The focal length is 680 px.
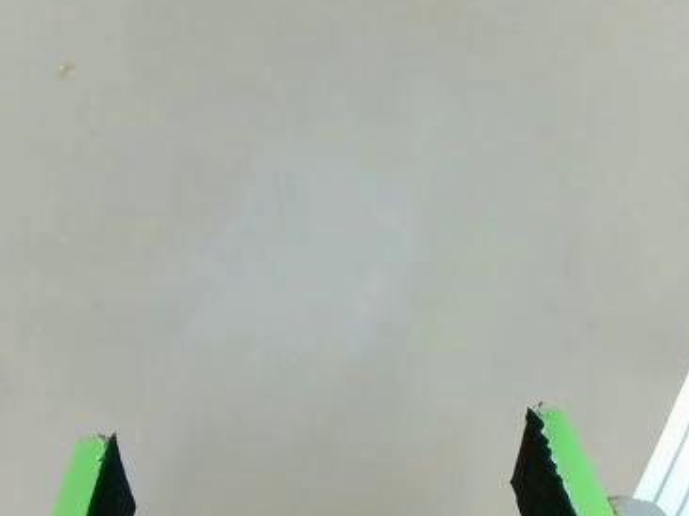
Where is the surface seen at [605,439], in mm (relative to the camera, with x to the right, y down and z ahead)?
(162, 110, 392)

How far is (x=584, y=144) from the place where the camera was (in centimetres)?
42.0

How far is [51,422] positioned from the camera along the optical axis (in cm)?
36.6

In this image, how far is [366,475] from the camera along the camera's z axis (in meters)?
0.38

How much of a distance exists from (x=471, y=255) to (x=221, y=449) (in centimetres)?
18.4

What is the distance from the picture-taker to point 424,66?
41.8cm

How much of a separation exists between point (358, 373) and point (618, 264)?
17.8 cm

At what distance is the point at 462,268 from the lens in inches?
15.74

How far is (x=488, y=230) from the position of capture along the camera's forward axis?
1.328 feet

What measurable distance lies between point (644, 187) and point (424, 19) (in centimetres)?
18.0

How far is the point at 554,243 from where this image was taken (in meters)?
0.41

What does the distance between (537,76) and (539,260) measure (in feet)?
0.40

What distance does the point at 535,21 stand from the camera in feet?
1.41

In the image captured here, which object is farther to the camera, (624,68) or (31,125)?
(624,68)

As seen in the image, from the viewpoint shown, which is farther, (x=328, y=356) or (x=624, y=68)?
(x=624, y=68)

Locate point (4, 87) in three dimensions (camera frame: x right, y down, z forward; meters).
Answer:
(-0.218, -0.112, 0.395)

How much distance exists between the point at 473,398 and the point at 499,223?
10.5cm

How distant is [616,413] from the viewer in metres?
0.40

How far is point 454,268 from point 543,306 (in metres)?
0.06

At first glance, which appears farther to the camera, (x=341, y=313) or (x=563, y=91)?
(x=563, y=91)

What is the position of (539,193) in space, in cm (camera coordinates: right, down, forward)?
(12.1, -4.0, 41.2)
